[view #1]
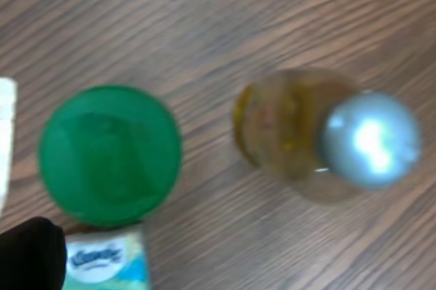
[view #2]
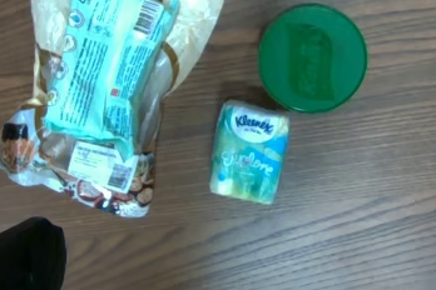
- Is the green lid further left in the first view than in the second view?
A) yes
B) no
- A
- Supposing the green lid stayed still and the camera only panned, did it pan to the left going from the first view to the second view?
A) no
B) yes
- B
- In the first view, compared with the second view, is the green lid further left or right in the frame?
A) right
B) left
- B
